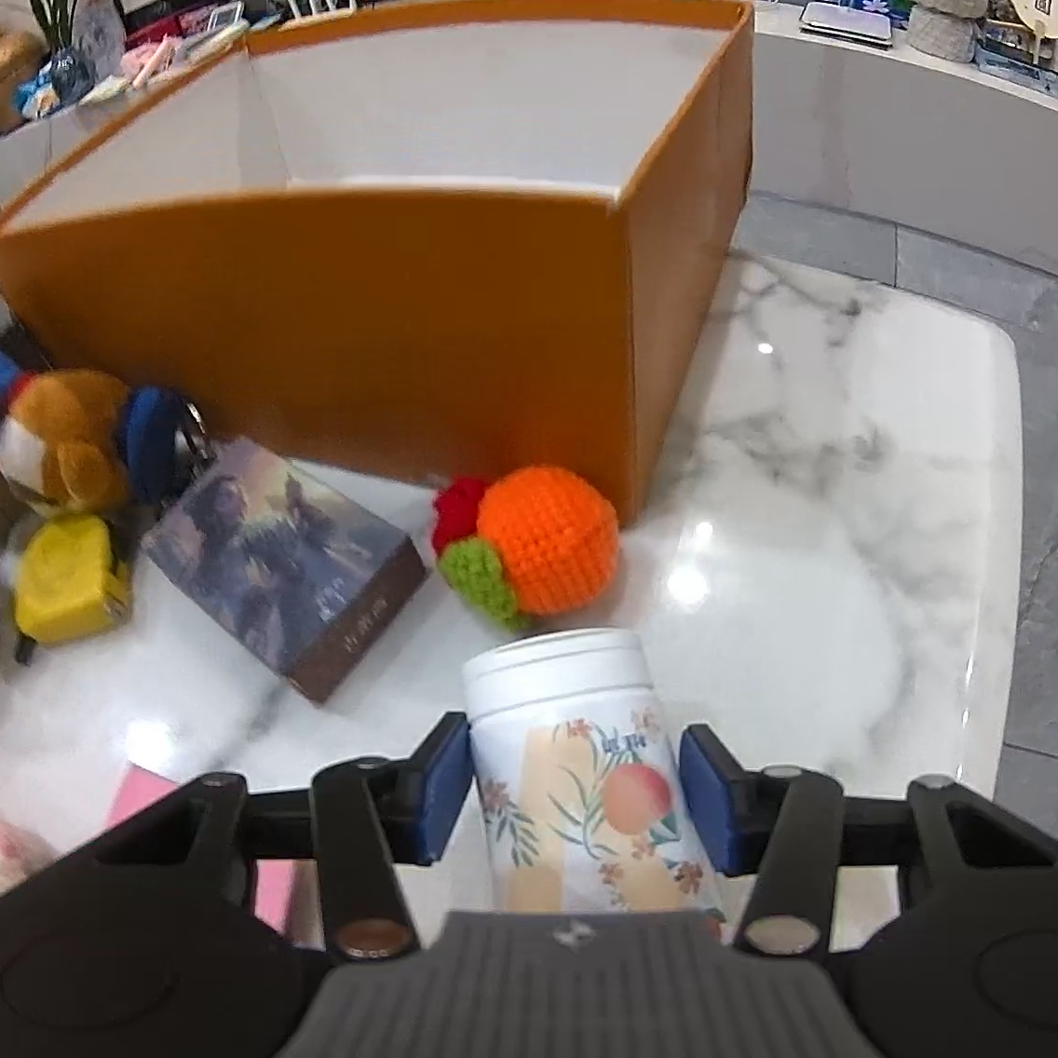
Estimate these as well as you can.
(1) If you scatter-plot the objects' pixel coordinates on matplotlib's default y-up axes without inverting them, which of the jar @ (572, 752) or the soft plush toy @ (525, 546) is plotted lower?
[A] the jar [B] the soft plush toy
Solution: B
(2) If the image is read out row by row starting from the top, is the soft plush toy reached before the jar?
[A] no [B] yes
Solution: B
